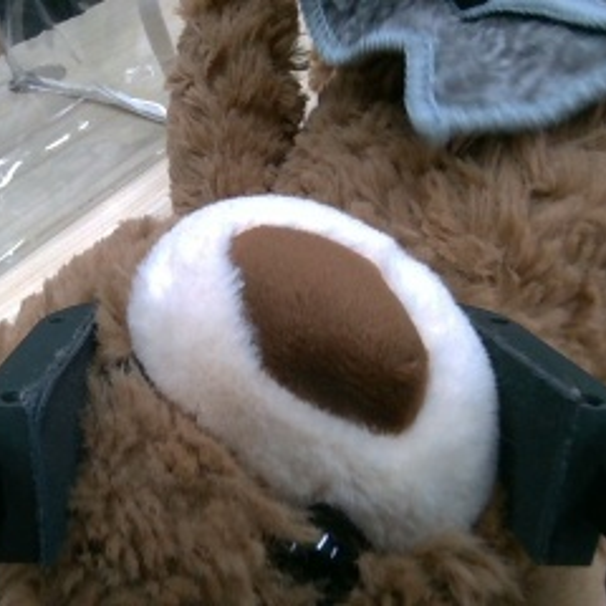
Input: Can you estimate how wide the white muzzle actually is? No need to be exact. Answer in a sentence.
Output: The breadth of the white muzzle is about 4 cm.
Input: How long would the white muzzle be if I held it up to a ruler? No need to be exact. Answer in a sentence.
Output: Based on the photo, the length of the white muzzle is estimated at 7 cm.
